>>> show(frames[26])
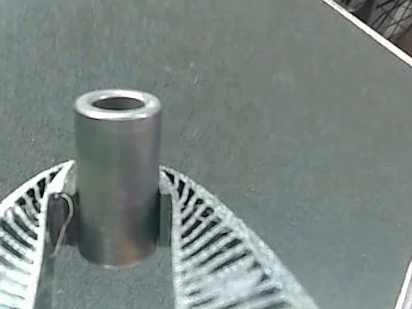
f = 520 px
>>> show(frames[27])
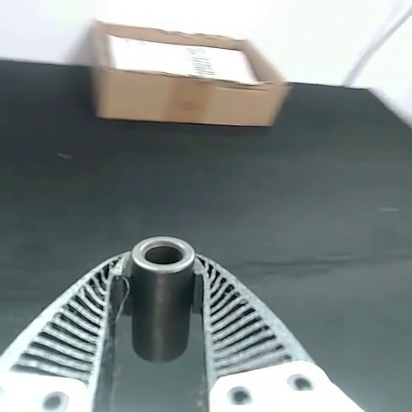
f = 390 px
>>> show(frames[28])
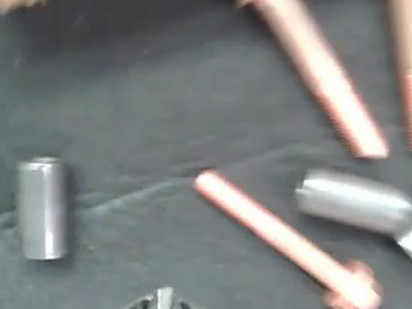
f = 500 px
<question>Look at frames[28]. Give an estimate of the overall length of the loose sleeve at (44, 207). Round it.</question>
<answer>About 0.04 m.</answer>
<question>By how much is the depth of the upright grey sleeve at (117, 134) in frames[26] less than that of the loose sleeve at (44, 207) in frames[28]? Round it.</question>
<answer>0.05 m.</answer>
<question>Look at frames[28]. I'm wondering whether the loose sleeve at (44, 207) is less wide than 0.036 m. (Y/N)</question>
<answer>Y.</answer>
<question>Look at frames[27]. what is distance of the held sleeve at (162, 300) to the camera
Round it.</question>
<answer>About 0.12 m.</answer>
